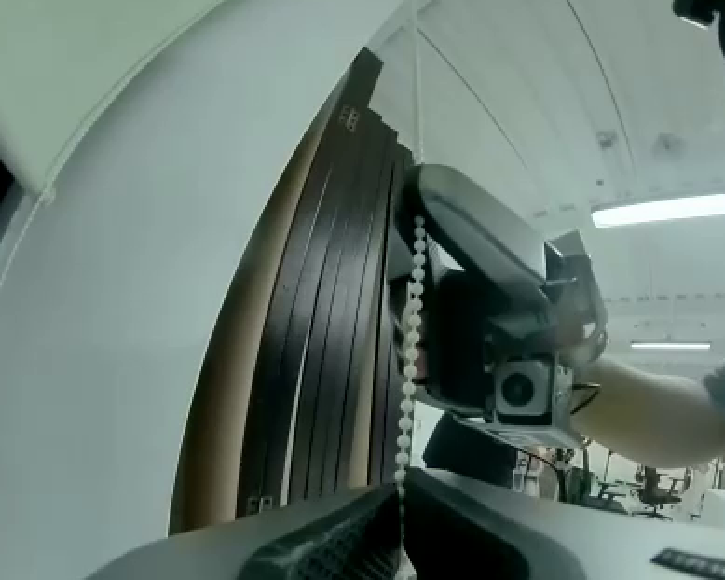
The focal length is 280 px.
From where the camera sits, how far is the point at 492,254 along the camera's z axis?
124mm

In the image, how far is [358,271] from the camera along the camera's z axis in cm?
58.8

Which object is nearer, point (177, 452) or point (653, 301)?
point (177, 452)

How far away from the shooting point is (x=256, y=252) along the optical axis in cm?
39.8

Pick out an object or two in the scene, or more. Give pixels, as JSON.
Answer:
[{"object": "thin white bead chain", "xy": [409, 336]}]

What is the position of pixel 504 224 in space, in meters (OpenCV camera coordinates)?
(0.066, -0.033, 0.124)

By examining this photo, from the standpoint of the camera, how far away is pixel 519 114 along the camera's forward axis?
150.7 cm

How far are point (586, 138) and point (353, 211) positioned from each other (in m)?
1.82

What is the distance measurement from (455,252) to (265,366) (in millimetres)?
319

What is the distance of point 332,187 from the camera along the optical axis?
1.533 ft

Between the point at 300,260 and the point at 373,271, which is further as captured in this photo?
the point at 373,271

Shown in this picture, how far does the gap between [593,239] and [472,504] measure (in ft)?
9.95

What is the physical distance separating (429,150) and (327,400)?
6.877ft

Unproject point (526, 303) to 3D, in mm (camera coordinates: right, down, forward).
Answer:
(92, 5, 143)

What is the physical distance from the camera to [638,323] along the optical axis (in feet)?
9.49

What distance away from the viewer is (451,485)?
0.255 feet

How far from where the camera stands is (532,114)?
1467 millimetres

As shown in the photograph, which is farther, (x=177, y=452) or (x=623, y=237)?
(x=623, y=237)
